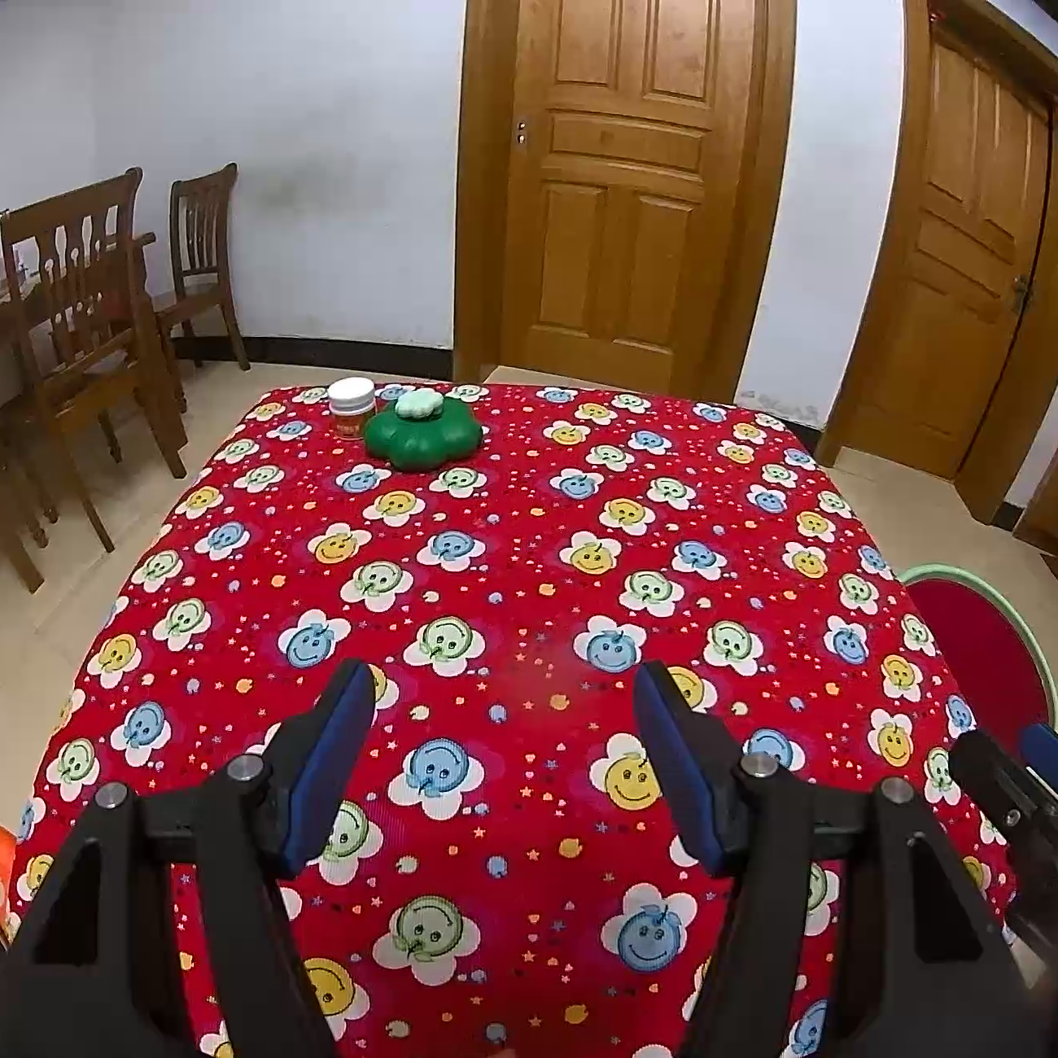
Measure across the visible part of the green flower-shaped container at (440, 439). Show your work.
Real size ≈ 9.3 cm
Edges: (364, 439), (481, 430)
Size in the image = sqrt((481 - 364)^2 + (439 - 430)^2) = 117 px
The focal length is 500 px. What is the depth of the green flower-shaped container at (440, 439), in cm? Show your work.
Depth = focal length * real size / size in the image = 500 * 9.3 / 117 = 39.7 cm
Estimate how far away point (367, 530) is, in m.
0.319
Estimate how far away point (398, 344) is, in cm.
173.3
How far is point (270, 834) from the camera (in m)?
0.060
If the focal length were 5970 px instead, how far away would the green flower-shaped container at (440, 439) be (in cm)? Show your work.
Depth = focal length * real size / size in the image = 5970 * 9.3 / 117 = 474.5 cm
